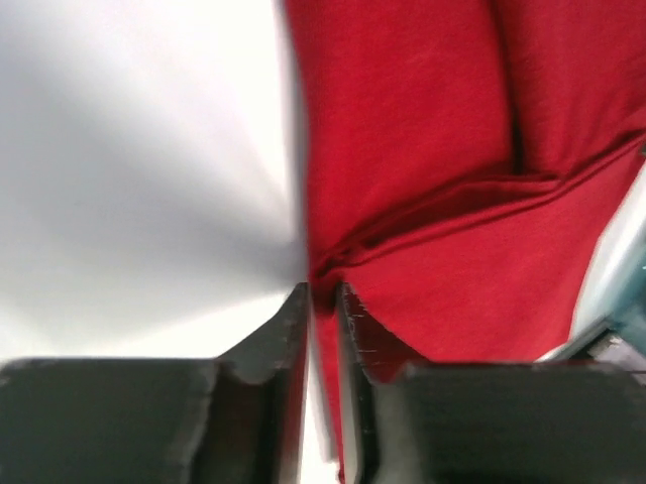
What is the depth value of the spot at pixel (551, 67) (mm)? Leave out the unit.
161
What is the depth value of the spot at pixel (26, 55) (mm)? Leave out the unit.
77
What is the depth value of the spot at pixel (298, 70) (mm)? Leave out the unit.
111
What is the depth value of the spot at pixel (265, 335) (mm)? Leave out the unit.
93
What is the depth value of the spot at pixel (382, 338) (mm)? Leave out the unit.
90
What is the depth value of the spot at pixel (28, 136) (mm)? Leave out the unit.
83
